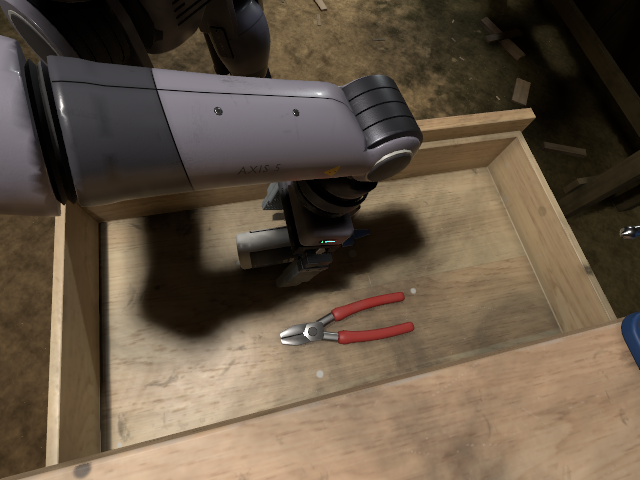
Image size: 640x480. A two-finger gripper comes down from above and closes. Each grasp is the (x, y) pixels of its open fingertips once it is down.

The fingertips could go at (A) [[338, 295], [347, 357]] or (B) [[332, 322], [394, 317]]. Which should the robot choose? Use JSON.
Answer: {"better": "A", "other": "finger_hits_object"}

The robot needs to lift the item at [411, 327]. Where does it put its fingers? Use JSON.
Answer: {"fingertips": [[340, 298], [352, 353]]}

